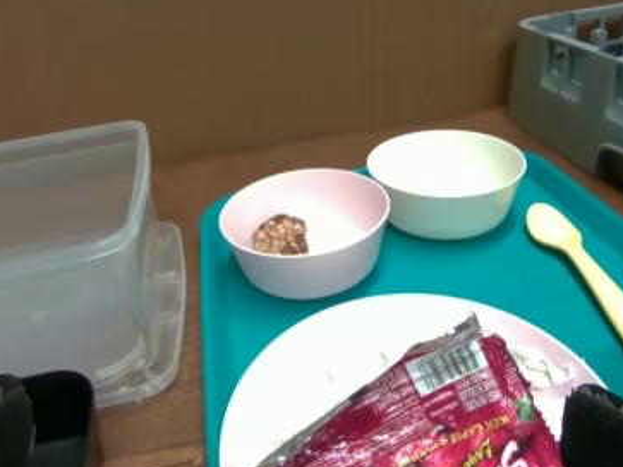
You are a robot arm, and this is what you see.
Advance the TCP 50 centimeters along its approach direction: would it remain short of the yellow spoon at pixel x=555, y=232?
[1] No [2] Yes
1
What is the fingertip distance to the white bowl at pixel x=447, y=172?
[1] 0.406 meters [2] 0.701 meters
1
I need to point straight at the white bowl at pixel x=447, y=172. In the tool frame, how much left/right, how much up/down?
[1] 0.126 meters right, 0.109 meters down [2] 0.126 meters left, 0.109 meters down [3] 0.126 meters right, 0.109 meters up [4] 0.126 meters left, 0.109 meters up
1
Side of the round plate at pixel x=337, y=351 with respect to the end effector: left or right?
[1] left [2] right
2
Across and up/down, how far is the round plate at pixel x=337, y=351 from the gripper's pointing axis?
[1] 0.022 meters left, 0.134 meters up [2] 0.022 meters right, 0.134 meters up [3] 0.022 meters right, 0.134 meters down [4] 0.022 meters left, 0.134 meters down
3
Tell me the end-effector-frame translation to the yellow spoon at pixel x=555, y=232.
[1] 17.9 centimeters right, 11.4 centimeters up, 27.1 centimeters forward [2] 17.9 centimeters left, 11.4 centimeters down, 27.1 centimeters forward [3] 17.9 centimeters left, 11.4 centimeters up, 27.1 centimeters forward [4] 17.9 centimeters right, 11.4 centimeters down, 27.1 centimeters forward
4
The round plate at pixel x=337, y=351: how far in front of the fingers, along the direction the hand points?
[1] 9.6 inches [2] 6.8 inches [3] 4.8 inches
2
